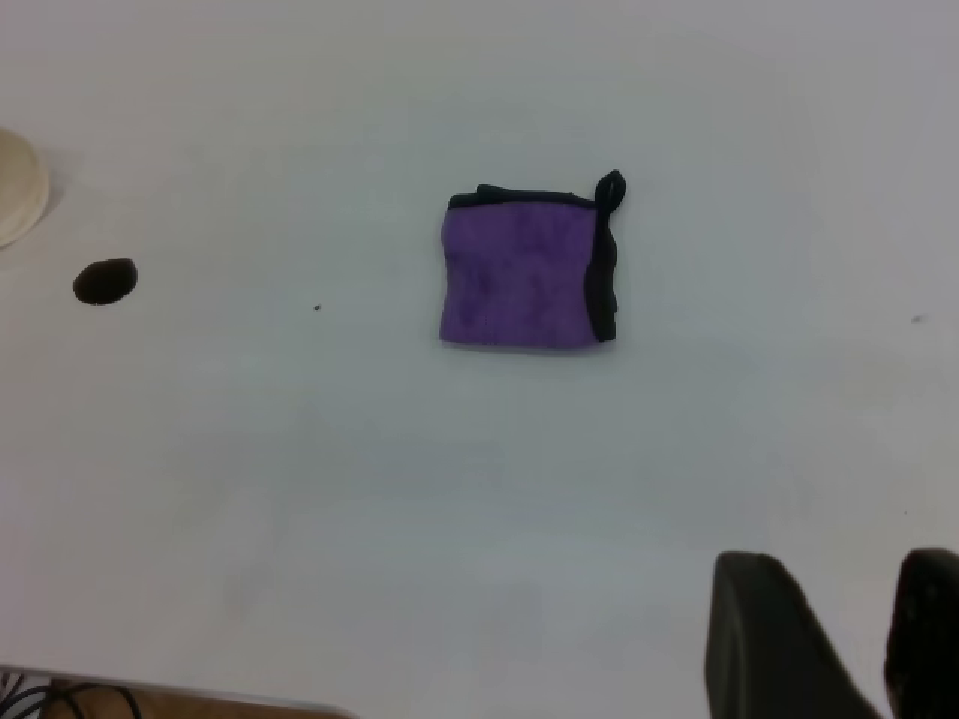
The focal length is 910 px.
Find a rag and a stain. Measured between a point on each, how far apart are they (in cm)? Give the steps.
Rag: pixel (529, 271), depth: about 58.2 cm
Stain: pixel (104, 280), depth: about 62.3 cm
Gap in the image plane: about 28.6 cm
Depth gap = 62.3 - 58.2 = 4.1 cm
Straight-line distance = sqrt(gap in the image plane^2 + depth gap^2) = sqrt(28.6^2 + 4.1^2) = 28.9 cm
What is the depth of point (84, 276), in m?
0.63
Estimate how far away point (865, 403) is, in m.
0.52
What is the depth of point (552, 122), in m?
0.66
